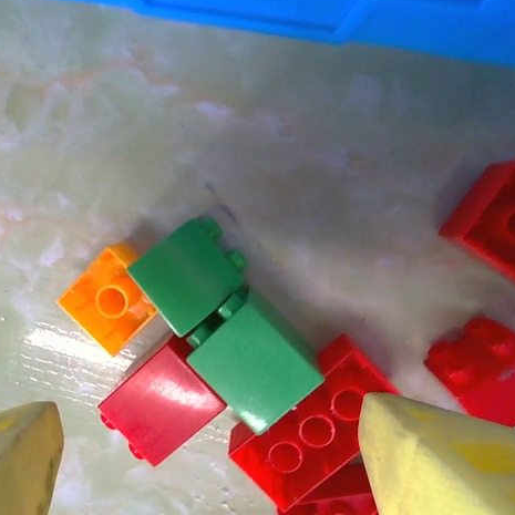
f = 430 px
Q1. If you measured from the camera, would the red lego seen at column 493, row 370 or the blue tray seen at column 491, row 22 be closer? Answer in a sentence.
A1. Pretty sure it's the blue tray.

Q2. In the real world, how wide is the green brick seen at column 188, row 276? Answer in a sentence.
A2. It's about 3.3cm across.

